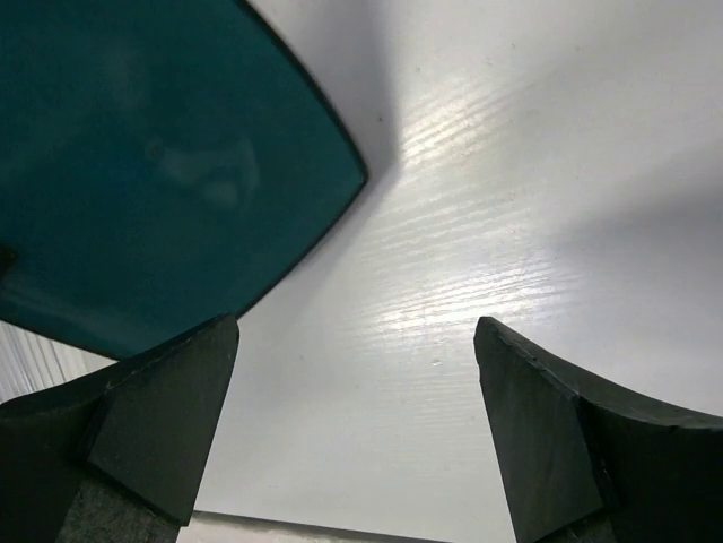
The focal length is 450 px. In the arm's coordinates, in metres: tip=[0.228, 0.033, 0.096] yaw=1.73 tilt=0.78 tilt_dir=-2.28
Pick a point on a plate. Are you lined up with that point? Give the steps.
Plate: at (148, 170)
Where the gripper would land if lowered vertically: (456, 261)
Gap right in the picture ≈ -0.112 m
Gap up in the picture ≈ 0.046 m
Picture right, in the arm's axes = (cos(yaw), sin(yaw)) = (cos(1.73), sin(1.73)) = (-0.159, 0.987)
Picture up, in the arm's axes = (-sin(yaw), cos(yaw)) = (-0.987, -0.159)
Move = gap right × picture right + gap up × picture up = -0.112 × (-0.159, 0.987) + 0.046 × (-0.987, -0.159) = (-0.028, -0.118) m
Goal = tip + move = (0.228, 0.033) + (-0.028, -0.118) = (0.200, -0.085) m
Distance to move = √((-0.028)² + (-0.118)²) = 0.121 m
Lined up (within 0.02 m)? 0.121 ≥ 0.02, so no
